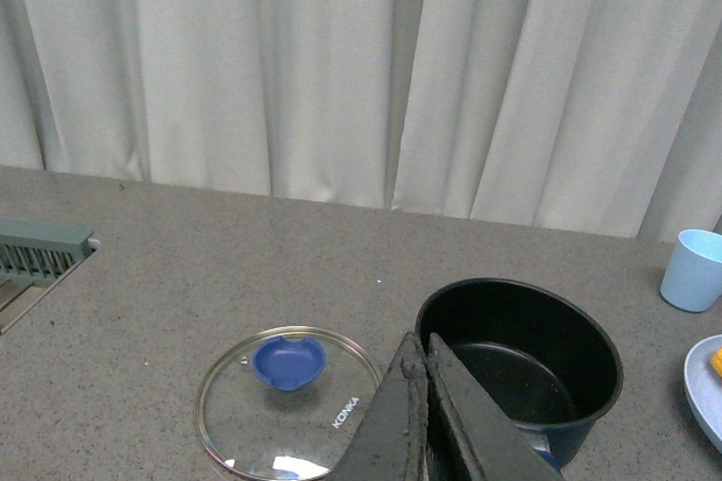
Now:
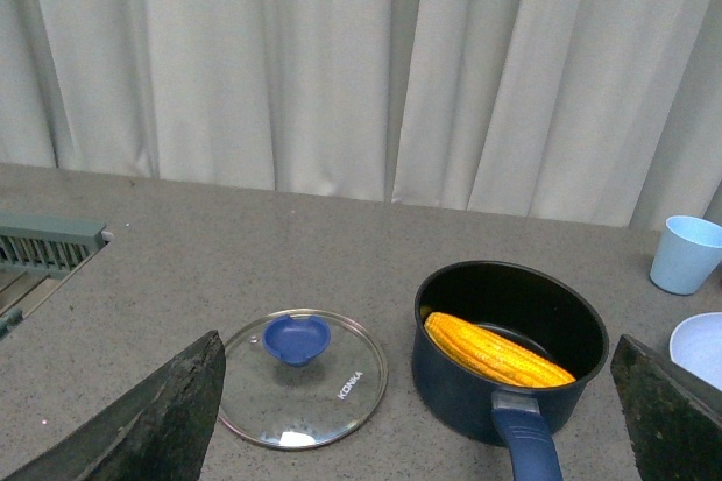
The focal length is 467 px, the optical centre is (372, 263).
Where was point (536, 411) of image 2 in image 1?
[546, 449]
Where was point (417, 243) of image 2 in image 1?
[418, 254]
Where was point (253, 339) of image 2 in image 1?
[243, 360]
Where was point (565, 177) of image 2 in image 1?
[572, 186]
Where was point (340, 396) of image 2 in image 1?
[335, 425]
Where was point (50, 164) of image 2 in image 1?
[37, 166]
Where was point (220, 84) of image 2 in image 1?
[214, 85]
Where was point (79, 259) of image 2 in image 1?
[65, 267]
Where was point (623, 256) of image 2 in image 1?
[632, 270]
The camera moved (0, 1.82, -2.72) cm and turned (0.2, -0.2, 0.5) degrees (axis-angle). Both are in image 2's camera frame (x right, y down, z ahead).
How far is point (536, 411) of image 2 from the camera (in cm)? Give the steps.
Match in image 1: (546, 449)
Lens distortion: small
Without the rotation = (546, 449) rotated by (-0.2, 0.2, -0.5) degrees = (550, 450)
Shift in y = 450 - 411 = 39 px
Pixels from centre = 450 - 263 = 187 px
Depth = (focal length × move down - pixels from centre × move ahead) / shift = (467 × 1.82 - 187 × (-2.72)) / 39 = (849.94 - (-508.64)) / 39 = 1358.58 / 39 = 34.8 cm
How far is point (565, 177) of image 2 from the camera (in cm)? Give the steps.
Match in image 1: (572, 186)
Lens distortion: small
Without the rotation = (572, 186) rotated by (-0.2, 0.2, -0.5) degrees = (573, 186)
Shift in y = 186 - 177 = 9 px, too small to triangulate
Estimated depth ≈ 71.8 cm
